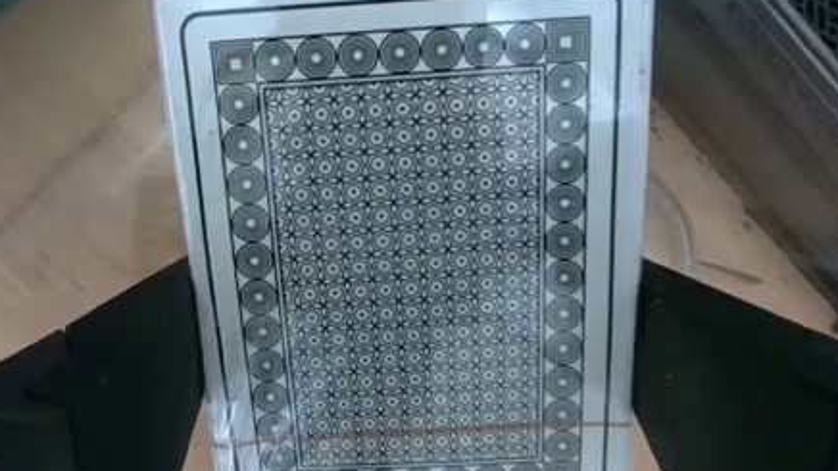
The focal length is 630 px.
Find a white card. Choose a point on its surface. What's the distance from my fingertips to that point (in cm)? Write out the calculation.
Where the fingertips would meet: at (405, 277), depth: about 10.9 cm
White card: at (408, 95), depth: about 8.4 cm
Forward = object depth - fingertip depth = 8.4 - 10.9 = -2.5 cm
Right of the fingertips: about -0.2 cm
Down from the fingertips: about -2.9 cm
Distance = sqrt(forward^2 + right^2 + down^2) = sqrt((-2.5)^2 + (-0.2)^2 + (-2.9)^2) = 3.8 cm
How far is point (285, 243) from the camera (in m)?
0.090
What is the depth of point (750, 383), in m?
0.069
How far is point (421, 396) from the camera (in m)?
0.095
